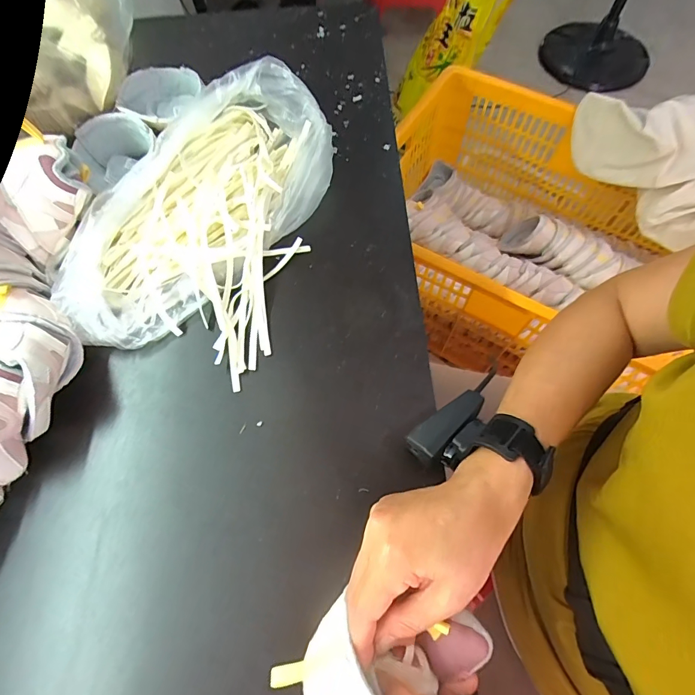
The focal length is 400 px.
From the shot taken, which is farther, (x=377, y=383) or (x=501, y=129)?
(x=501, y=129)

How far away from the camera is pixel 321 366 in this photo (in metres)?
0.395

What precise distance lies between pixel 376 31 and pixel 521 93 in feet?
0.927

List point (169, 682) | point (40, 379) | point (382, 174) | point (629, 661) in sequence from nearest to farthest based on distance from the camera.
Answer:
point (629, 661) < point (169, 682) < point (40, 379) < point (382, 174)

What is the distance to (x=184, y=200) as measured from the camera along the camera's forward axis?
426 mm

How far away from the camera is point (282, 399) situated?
0.383 m

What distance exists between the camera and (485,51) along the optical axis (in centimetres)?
102.9

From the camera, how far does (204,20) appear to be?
542mm

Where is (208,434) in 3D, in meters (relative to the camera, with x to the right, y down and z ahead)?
(-0.127, 0.079, 0.362)

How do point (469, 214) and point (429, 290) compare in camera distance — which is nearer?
point (429, 290)

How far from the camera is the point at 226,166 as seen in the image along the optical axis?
0.466m

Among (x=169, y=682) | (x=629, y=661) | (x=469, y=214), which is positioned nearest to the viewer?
(x=629, y=661)

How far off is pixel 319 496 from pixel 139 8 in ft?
4.731

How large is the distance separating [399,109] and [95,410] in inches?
45.00

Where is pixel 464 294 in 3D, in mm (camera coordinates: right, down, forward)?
(185, -84, 629)

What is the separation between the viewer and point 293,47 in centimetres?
55.5

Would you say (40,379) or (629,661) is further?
(40,379)

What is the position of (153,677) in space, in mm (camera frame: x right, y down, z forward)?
(-146, 247, 298)

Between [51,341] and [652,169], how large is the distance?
0.830 metres

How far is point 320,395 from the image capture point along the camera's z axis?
38.5cm

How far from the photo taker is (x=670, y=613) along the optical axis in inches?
8.72

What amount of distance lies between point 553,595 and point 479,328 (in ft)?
1.440

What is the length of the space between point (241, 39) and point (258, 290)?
406mm
